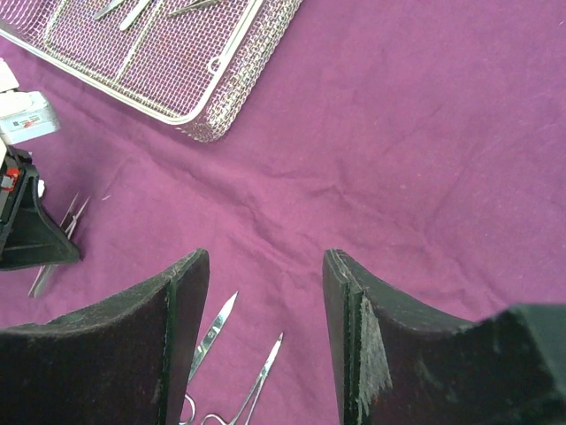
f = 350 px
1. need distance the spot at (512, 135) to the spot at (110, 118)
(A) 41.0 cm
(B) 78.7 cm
A
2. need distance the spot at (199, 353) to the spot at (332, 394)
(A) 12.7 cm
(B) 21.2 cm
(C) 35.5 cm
A
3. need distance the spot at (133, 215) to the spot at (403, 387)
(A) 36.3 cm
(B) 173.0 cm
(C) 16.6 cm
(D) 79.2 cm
A
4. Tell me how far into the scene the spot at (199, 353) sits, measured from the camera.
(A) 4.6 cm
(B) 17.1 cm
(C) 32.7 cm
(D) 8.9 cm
C
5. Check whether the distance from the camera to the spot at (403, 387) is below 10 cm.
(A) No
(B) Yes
B
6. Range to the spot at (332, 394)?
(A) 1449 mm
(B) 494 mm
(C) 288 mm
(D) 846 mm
C
